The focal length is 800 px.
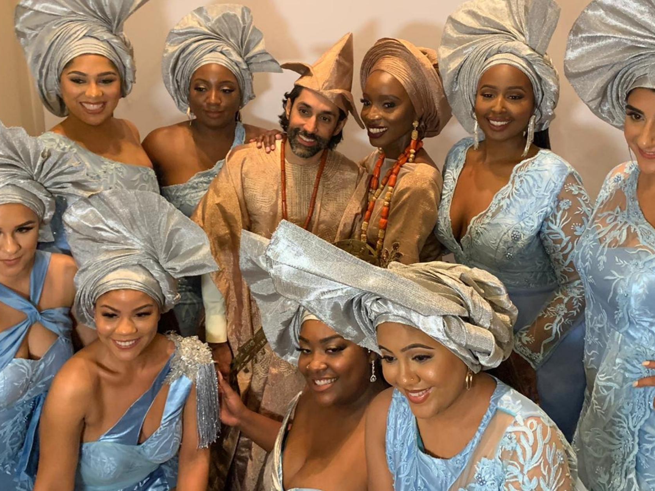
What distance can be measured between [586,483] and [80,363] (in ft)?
5.00

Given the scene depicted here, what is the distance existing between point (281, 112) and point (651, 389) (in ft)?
7.47

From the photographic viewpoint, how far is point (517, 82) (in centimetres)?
252

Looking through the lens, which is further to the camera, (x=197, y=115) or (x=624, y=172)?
(x=197, y=115)

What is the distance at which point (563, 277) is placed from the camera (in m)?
2.60

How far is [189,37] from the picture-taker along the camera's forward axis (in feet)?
10.0

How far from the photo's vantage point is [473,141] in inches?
110

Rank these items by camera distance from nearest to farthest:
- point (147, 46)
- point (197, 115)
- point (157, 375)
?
point (157, 375) < point (197, 115) < point (147, 46)

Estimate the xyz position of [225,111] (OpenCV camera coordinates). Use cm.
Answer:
(-39, -52, 309)

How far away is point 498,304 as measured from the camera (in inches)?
78.3

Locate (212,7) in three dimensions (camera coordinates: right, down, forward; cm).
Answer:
(-44, -92, 307)

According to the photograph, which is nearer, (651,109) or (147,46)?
(651,109)

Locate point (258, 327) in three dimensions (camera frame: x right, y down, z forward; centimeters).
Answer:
(-24, 28, 274)

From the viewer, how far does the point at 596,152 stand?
3.60m

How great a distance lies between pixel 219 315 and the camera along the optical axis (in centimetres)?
271

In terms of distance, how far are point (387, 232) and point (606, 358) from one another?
803mm

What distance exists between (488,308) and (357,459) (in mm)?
620

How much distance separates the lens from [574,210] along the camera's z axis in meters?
2.48

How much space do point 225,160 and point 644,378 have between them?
1.56 m

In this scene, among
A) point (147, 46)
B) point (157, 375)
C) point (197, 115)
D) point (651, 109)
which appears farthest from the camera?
point (147, 46)

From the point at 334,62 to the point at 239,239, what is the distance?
2.23 feet

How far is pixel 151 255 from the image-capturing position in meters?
2.40

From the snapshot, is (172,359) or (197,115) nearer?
(172,359)
